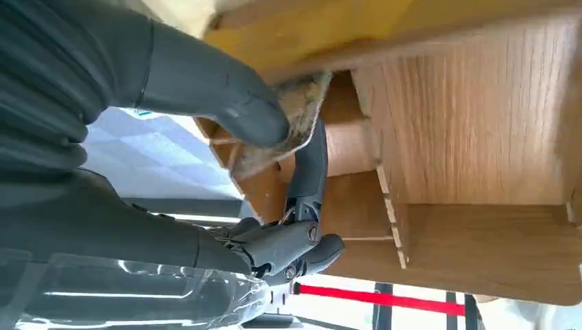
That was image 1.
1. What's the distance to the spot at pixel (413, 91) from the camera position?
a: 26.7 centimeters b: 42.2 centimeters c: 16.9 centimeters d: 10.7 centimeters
c: 16.9 centimeters
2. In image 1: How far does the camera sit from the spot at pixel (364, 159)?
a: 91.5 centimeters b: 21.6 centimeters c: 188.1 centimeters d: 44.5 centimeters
b: 21.6 centimeters
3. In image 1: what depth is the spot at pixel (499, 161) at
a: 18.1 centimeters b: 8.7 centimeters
a: 18.1 centimeters
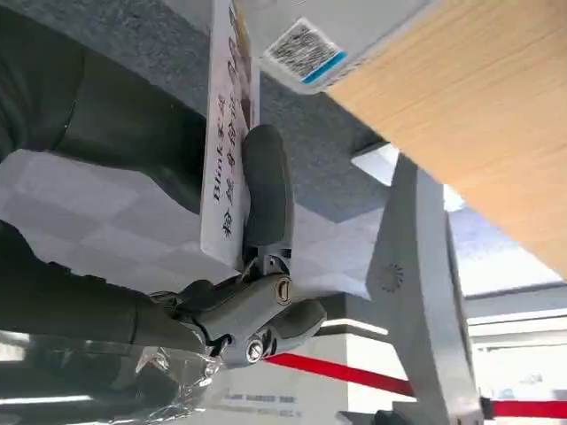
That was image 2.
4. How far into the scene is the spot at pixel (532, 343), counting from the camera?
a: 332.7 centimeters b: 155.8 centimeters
a: 332.7 centimeters
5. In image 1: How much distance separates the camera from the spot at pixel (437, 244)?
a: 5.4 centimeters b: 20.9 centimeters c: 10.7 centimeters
b: 20.9 centimeters
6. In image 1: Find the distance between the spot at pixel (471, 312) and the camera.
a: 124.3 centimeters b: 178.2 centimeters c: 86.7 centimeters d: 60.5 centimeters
c: 86.7 centimeters
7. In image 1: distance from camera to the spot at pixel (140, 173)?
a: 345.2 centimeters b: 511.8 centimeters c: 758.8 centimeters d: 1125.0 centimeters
a: 345.2 centimeters
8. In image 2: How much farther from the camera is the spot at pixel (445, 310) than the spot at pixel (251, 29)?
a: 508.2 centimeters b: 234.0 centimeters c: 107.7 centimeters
c: 107.7 centimeters
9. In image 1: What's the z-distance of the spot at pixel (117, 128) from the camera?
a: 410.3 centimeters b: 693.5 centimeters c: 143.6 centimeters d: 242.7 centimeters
d: 242.7 centimeters
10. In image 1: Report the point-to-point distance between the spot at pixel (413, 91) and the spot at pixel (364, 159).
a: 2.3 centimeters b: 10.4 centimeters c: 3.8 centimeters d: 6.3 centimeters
d: 6.3 centimeters
